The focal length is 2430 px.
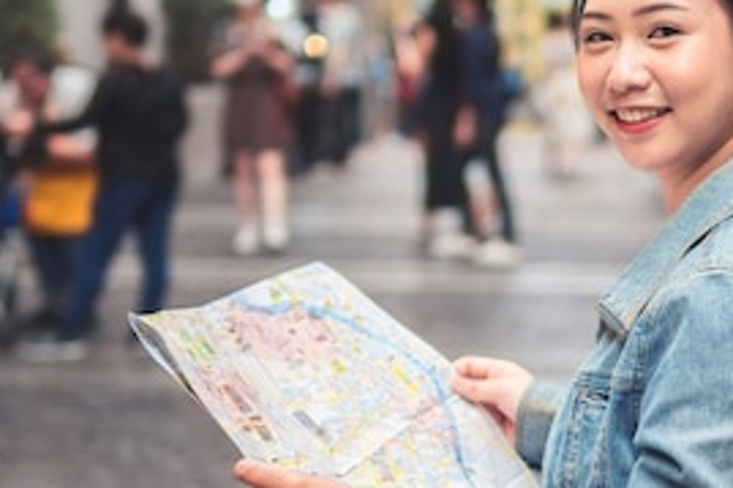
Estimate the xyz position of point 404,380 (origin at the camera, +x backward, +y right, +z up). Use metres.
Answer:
(-2.58, 0.04, -0.14)

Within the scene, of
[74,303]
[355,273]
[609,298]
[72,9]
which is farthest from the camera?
[72,9]

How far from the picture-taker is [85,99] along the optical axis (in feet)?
41.8

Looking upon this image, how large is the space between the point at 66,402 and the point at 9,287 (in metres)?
2.27

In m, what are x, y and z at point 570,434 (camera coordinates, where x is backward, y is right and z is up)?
(-2.37, 0.20, -0.19)

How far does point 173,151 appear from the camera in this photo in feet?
40.7

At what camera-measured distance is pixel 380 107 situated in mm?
44938

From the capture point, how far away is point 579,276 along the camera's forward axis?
15601 mm

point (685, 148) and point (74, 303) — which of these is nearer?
point (685, 148)

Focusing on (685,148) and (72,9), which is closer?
(685,148)

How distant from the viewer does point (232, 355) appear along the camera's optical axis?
7.81 feet

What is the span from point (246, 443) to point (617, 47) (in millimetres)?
522

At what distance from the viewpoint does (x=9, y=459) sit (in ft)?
30.2

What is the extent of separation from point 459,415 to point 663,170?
1.31 feet

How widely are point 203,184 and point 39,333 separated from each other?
12.8 meters

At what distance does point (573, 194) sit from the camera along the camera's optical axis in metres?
24.0

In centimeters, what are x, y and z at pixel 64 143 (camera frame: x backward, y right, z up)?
(-1249, -156, 52)

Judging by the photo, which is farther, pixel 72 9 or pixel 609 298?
pixel 72 9

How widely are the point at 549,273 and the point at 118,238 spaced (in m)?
4.35

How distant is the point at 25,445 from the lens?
31.2ft

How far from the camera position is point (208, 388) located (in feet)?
7.57

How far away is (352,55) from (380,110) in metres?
13.7

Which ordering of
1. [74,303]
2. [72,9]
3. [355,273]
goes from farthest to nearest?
1. [72,9]
2. [355,273]
3. [74,303]
